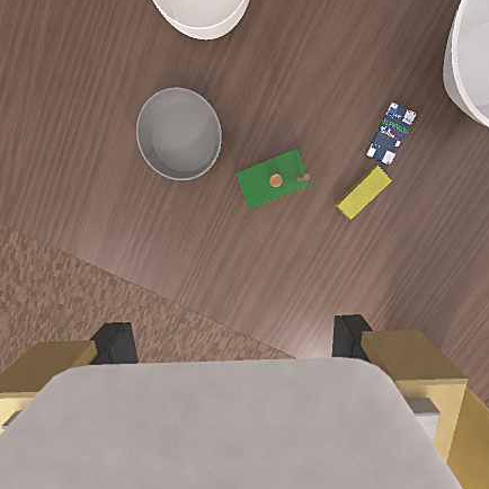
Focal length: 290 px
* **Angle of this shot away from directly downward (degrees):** 12°
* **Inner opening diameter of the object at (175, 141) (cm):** 9 cm
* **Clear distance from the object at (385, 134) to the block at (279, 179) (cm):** 8 cm
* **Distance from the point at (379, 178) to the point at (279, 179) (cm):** 12 cm
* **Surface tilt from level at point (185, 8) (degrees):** 0°
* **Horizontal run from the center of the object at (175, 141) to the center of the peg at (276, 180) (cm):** 12 cm
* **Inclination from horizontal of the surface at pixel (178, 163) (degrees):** 1°
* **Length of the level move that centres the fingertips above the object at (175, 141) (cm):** 14 cm
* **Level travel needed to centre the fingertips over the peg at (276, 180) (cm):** 7 cm
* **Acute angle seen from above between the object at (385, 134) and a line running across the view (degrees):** 68°
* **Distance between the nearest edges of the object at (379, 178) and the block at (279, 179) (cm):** 4 cm
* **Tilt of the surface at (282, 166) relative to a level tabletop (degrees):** 0°
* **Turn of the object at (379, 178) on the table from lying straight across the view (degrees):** 47°
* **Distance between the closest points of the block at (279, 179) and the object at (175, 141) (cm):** 3 cm
